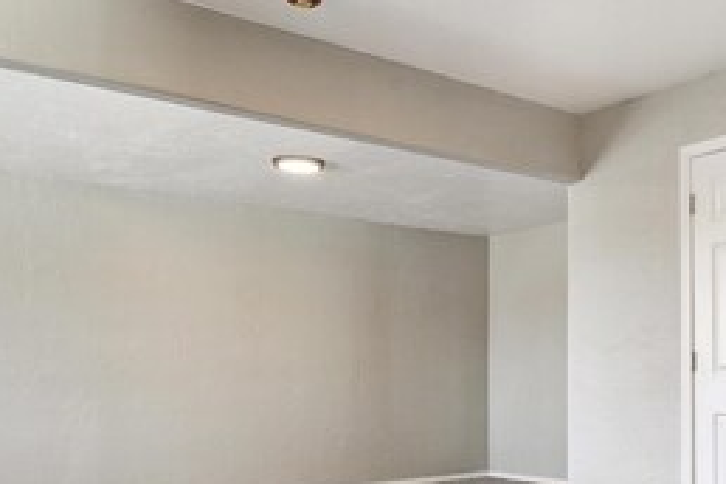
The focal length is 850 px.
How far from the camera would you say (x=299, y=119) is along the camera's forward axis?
12.1 feet

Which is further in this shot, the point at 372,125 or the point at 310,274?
the point at 310,274

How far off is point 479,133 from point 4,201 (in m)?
3.61

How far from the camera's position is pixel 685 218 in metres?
3.85

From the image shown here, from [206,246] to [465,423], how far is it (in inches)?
112

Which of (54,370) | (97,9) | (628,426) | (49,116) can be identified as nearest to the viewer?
(97,9)

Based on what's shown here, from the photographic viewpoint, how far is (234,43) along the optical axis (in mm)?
3596

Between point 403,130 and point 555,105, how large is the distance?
937 mm

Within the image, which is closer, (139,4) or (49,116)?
(139,4)

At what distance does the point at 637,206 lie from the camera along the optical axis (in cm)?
413

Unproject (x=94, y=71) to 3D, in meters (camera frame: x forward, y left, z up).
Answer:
(3.34, 0.88, 0.55)

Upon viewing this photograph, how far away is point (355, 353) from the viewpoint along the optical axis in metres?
7.51

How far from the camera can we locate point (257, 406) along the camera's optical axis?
7013 millimetres

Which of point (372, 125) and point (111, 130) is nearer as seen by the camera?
point (372, 125)

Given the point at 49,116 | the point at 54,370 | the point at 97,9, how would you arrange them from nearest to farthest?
the point at 97,9
the point at 49,116
the point at 54,370

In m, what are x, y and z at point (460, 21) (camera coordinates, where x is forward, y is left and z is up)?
(3.48, -0.40, 0.84)

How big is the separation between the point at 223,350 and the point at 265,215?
1.14 meters

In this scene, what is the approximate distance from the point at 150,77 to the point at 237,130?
1589 millimetres

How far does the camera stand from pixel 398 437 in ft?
24.9

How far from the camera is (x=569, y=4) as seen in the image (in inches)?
128

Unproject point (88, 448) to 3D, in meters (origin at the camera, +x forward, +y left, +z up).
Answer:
(6.38, 1.87, -1.49)

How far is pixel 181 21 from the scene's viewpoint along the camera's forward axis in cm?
351

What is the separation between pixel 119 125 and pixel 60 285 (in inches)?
72.1
